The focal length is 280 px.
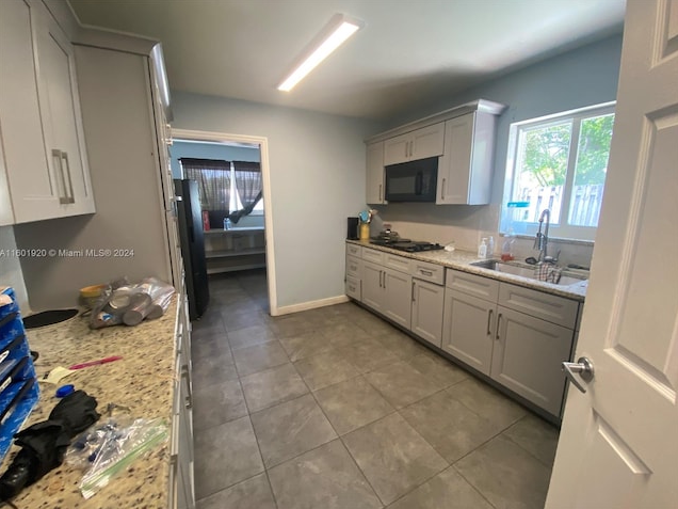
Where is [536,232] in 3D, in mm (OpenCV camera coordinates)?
(1721, -195, 2414)

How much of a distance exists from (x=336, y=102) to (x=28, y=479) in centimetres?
334

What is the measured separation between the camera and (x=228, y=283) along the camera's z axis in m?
5.09

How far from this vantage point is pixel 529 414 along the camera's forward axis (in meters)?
1.92

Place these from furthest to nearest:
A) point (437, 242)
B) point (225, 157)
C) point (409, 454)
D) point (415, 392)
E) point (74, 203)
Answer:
point (225, 157)
point (437, 242)
point (415, 392)
point (409, 454)
point (74, 203)

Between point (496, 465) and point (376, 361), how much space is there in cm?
114

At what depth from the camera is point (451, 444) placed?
5.51ft

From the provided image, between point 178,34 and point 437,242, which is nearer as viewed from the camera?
point 178,34

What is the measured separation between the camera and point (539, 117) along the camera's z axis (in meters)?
2.26

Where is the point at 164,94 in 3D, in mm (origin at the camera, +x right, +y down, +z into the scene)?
(-1290, -1185, 2057)

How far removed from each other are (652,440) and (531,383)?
1.53m

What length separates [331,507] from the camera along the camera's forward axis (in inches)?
52.7

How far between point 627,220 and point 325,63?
7.32ft

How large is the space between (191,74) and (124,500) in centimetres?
282

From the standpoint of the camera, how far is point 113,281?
157cm

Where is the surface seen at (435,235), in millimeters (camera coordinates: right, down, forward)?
(1125, -224, 3233)

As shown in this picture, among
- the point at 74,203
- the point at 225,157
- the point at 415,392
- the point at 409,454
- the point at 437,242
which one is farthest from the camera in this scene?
the point at 225,157

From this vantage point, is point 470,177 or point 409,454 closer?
point 409,454

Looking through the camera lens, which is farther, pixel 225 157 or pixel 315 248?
pixel 225 157

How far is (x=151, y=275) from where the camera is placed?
1.69 meters

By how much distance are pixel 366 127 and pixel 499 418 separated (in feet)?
11.2

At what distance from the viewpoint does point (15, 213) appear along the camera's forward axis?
78 cm

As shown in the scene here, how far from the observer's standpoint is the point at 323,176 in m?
3.52
